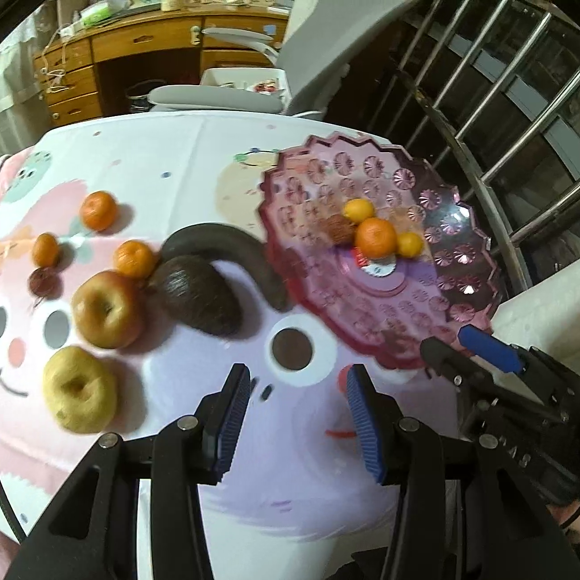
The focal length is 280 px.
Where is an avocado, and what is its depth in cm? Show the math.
Position in the image: (196, 295)
Opposite edges: (171, 316), (226, 280)
Size in pixels = √((226 − 171)² + (316 − 280)²) = 66 px
Actual size ≈ 5.2 cm
Depth = focal length × actual size / size in pixels = 280 × 5.2 / 66 = 22.1 cm
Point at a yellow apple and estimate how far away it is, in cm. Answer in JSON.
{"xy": [79, 385], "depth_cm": 15.3}
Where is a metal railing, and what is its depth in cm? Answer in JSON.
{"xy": [508, 240], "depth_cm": 30.5}
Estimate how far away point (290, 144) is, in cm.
34.8
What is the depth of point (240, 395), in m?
0.102
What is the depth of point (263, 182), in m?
0.222
